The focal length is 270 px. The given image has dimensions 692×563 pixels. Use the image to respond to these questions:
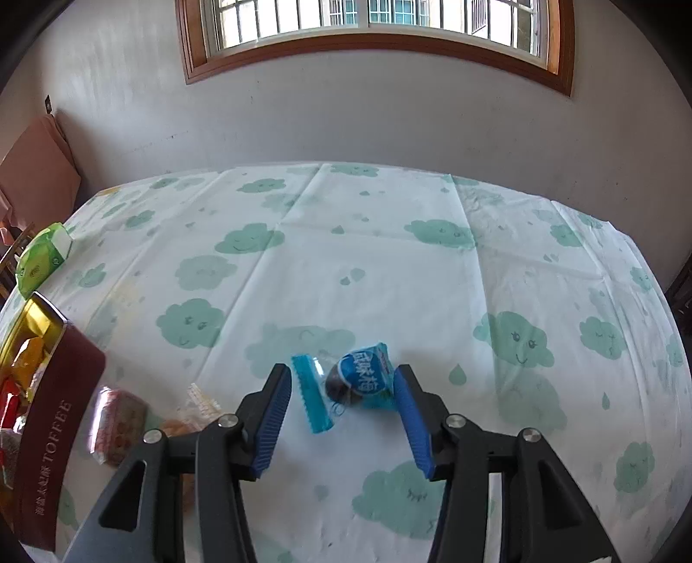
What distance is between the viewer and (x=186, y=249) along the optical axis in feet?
0.77

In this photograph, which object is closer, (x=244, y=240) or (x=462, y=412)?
(x=462, y=412)

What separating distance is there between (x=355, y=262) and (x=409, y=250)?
1.89 inches

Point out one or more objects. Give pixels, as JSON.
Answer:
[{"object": "blue wrapped plum candy", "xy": [346, 383]}, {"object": "window", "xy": [371, 26]}]

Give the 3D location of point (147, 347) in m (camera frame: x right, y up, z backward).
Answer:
(-0.148, -0.037, -0.163)

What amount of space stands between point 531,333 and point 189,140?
1.44m

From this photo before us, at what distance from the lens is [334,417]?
0.13m

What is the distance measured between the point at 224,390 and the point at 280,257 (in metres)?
0.12

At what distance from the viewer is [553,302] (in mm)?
172

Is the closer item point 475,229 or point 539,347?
point 539,347

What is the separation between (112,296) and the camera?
0.661 feet

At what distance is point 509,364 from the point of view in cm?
14.3

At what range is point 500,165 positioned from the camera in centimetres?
78.3

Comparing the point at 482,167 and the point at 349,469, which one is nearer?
the point at 349,469

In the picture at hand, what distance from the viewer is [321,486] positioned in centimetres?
10.8

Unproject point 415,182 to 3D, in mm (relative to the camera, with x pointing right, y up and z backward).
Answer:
(93, 146, -300)

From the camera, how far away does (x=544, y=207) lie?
0.27 m

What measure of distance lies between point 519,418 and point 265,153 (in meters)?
1.18
